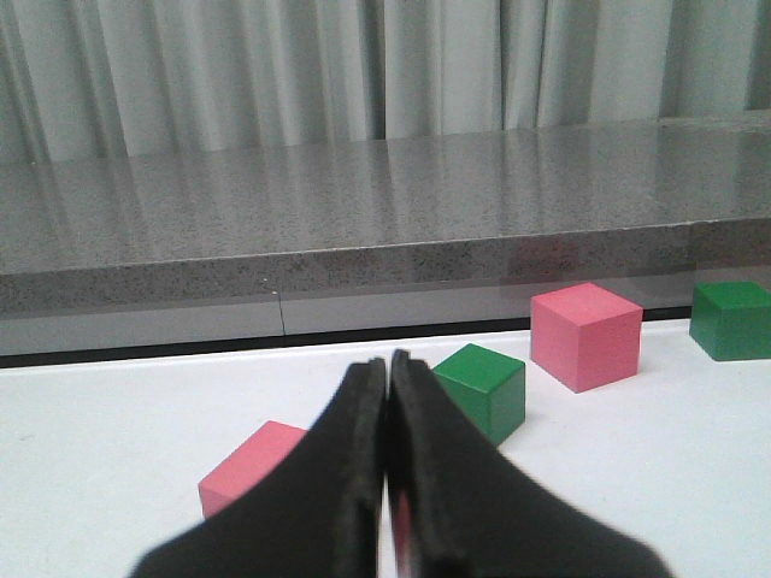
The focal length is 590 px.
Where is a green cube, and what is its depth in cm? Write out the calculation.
Pixel: (483, 379)
Edges: (458, 350), (523, 419)
Size in the image = √((523 - 458)² + (419 - 350)²) = 95 px
Real size ≈ 6.6 cm
Distance from the camera = focal length × real size / size in the image = 590 × 6.6 / 95 = 41.0 cm
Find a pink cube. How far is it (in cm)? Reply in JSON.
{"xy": [584, 328], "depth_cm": 43.9}
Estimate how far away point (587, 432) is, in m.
0.41
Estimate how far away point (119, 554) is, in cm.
34.7
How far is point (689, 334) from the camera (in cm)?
52.3
